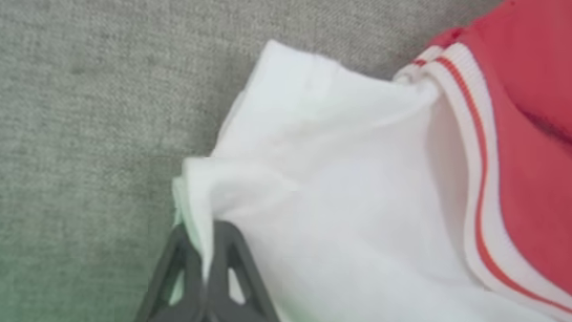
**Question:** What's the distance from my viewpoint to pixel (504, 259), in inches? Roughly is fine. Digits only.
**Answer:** 5

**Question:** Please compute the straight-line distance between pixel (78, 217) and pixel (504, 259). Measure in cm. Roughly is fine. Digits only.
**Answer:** 10

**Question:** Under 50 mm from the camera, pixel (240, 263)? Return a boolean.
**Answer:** False

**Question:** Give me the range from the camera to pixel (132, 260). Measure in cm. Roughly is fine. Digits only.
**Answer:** 10

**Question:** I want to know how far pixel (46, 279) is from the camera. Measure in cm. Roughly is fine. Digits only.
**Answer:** 9

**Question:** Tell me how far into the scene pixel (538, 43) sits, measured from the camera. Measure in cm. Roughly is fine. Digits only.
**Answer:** 16

